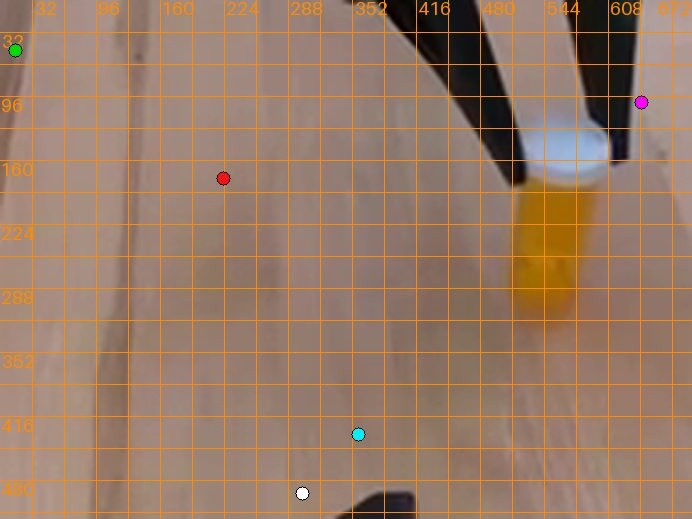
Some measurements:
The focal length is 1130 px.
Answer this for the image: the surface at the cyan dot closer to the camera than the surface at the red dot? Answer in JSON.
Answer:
{"value": true}
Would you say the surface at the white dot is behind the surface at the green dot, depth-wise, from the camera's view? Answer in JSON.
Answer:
{"value": false}
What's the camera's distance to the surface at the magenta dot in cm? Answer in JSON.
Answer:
{"value_cm": 42.4}
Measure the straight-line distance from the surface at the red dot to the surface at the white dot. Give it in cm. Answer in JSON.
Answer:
{"value_cm": 13.7}
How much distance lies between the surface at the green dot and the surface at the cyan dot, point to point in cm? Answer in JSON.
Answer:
{"value_cm": 23.9}
